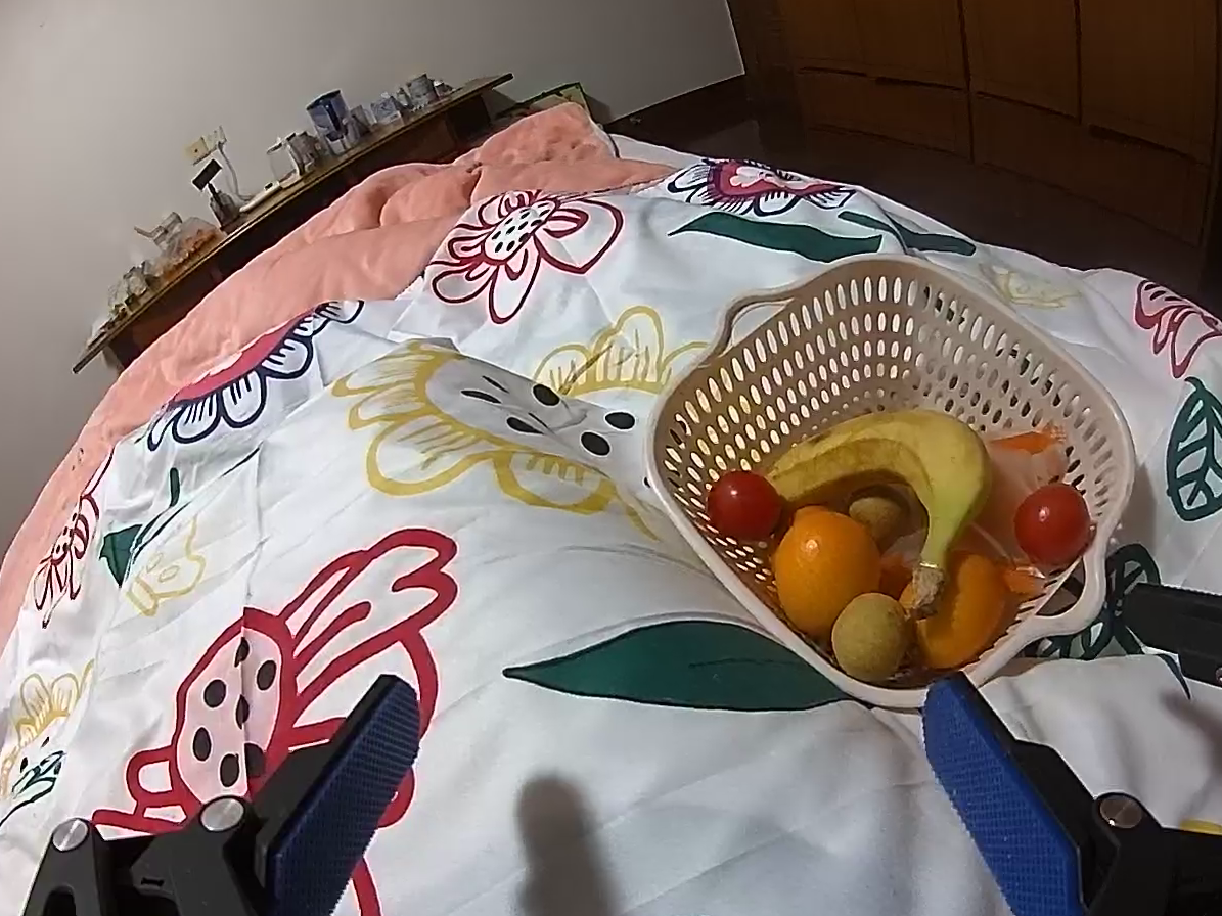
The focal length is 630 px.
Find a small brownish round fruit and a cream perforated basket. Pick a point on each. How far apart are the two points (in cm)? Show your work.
Small brownish round fruit: at (869, 639), depth ≈ 18.5 cm
Cream perforated basket: at (889, 326), depth ≈ 28.1 cm
Gap in the image plane ≈ 13.5 cm
Depth gap = 28.1 − 18.5 = 9.6 cm
Straight-line distance = √(gap in the image plane² + depth gap²) = √(13.5² + 9.6²) = 16.6 cm
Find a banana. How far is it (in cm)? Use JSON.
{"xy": [930, 459], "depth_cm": 20.9}
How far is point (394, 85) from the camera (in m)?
2.059
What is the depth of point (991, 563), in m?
0.197
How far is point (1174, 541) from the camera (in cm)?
20.1
